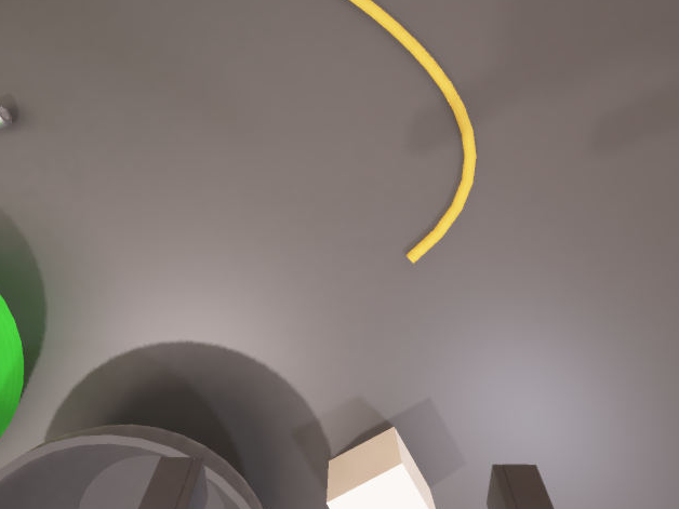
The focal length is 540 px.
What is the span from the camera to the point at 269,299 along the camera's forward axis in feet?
0.701

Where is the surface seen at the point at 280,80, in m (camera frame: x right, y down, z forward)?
(-0.022, -0.066, 0.204)

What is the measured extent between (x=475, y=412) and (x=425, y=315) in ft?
0.147

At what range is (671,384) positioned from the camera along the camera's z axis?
0.709ft

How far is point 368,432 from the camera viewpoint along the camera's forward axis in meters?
0.219

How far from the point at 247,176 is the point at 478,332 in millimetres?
109

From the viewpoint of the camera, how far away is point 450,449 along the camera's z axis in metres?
0.220

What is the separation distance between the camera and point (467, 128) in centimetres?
20.2

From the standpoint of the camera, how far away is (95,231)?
211mm

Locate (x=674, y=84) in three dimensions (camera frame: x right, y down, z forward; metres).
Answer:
(0.126, -0.064, 0.204)

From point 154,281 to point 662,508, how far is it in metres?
0.225

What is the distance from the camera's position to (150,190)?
0.209 meters

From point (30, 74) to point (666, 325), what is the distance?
263mm

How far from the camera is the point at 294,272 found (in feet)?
0.697
